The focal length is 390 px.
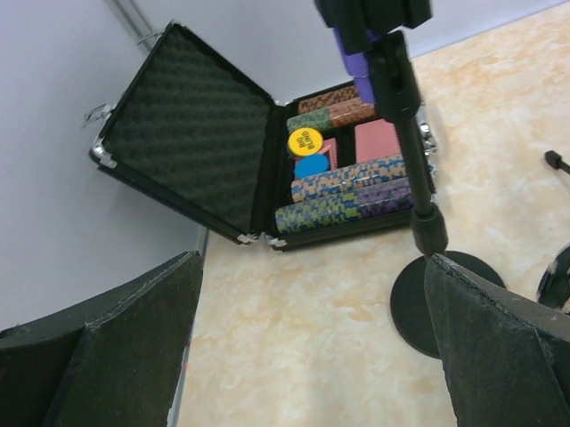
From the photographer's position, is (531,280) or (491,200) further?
(491,200)

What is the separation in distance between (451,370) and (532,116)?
471mm

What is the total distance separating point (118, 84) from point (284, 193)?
293 millimetres

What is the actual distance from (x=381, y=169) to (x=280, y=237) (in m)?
0.147

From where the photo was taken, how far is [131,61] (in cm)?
61.4

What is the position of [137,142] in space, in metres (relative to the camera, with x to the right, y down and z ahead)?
(-0.159, -0.077, 0.427)

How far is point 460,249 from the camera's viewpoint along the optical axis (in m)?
0.396

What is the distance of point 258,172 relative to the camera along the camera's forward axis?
559mm

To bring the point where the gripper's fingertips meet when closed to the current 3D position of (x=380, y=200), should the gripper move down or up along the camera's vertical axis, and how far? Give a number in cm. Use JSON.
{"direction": "up", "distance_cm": 3.4}

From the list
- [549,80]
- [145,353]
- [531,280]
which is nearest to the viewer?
[145,353]

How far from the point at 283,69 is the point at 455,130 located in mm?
351

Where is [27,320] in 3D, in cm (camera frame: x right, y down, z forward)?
(-23.0, 9.6, 35.5)

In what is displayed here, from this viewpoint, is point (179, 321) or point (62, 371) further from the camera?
point (179, 321)

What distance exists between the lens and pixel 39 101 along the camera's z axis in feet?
1.432

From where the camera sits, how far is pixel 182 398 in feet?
1.412

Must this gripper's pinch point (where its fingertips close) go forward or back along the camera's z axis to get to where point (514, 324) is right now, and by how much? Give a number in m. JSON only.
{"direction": "back", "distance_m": 0.070}

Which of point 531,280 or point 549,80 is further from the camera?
point 549,80

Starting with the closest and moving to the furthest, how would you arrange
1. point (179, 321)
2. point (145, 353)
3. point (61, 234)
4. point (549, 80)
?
1. point (145, 353)
2. point (179, 321)
3. point (61, 234)
4. point (549, 80)

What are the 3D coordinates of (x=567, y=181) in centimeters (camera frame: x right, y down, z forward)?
(30.4, -3.5, 39.1)

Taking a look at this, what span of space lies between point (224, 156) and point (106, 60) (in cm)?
22.7

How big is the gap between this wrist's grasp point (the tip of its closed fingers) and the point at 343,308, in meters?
0.283

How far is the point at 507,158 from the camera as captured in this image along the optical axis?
1.451ft

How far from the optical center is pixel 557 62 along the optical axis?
505 millimetres

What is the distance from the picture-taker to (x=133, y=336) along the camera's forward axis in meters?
0.097

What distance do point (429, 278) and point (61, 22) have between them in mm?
560

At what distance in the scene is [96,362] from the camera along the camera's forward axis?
82 mm

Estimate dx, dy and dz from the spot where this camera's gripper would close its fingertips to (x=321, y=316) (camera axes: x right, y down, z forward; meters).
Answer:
(0.031, 0.093, 0.269)
